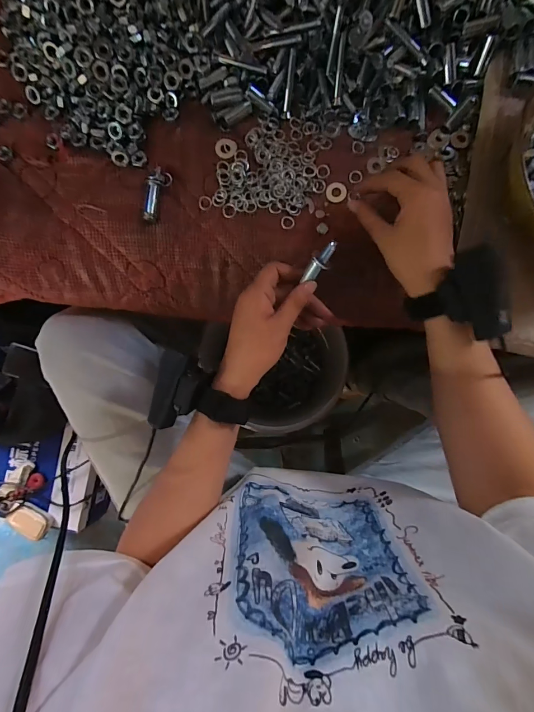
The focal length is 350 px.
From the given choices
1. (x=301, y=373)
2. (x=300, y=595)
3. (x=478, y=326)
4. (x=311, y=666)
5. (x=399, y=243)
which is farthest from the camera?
(x=301, y=373)

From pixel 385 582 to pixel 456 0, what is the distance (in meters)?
0.507

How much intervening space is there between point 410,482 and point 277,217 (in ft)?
1.124

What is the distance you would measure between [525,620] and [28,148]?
1.827 feet

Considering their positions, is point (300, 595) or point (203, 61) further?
point (203, 61)

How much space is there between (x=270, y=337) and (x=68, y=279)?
9.17 inches

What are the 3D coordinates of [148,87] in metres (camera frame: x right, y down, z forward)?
(-0.121, -0.275, 0.360)

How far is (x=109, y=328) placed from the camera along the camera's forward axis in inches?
16.67

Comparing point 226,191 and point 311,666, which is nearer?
point 311,666

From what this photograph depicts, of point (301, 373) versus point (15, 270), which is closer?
point (15, 270)

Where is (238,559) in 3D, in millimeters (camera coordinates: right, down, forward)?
(-20, 147, 254)

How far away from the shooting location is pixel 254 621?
20.3cm

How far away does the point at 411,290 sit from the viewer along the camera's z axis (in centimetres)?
31.3

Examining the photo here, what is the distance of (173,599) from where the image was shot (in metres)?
0.215

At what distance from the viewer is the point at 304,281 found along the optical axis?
32.2 cm

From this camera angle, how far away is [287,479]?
0.406m

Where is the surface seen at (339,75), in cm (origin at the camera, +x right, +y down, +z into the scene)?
(7.4, -28.7, 36.0)

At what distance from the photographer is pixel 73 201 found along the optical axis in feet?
1.197

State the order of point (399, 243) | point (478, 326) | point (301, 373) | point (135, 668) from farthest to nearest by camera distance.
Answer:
point (301, 373) > point (399, 243) > point (478, 326) > point (135, 668)

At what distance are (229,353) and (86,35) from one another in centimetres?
33.8

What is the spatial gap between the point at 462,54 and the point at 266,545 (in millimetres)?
504

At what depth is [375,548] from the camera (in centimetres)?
30.2

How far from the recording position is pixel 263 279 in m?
0.315
